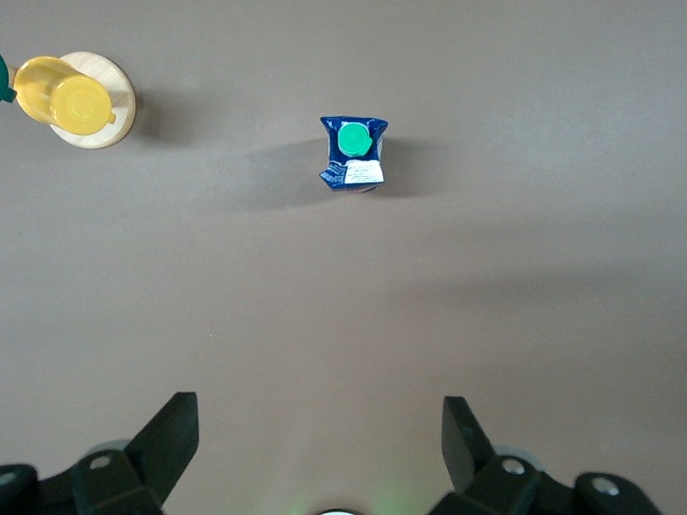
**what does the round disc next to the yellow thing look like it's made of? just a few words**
pale, light-coloured wood

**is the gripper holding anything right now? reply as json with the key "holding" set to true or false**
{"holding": false}

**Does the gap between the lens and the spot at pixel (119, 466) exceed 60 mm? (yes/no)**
yes

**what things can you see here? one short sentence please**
there's a blue packet with a green circle on it, a yellow object by a pale round disc, a bit of something green at the left edge, and two black gripper fingers on a plain grey surface.

